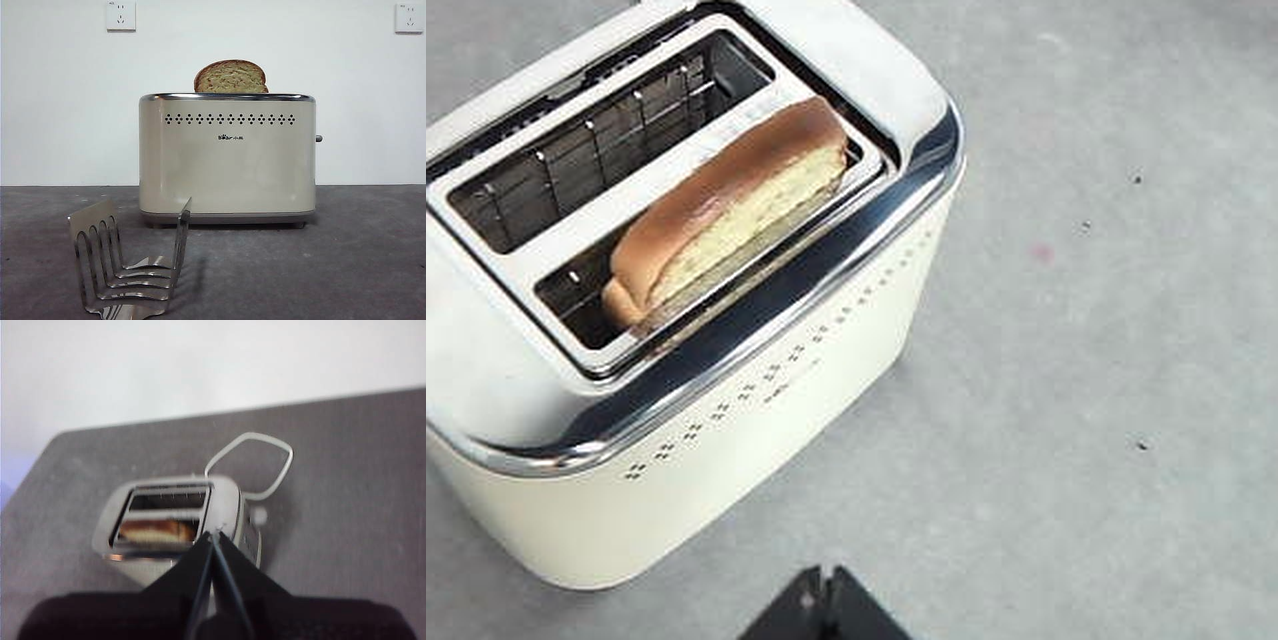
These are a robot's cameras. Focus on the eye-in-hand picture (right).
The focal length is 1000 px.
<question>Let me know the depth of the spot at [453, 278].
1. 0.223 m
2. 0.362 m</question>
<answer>2</answer>
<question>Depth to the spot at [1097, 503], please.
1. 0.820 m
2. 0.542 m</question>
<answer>2</answer>
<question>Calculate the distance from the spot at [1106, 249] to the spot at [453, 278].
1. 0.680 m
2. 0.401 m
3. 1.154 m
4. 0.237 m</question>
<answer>2</answer>
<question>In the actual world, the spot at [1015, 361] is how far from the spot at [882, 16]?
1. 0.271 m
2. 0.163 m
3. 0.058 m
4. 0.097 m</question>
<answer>1</answer>
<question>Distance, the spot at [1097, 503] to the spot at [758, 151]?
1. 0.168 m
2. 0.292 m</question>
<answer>2</answer>
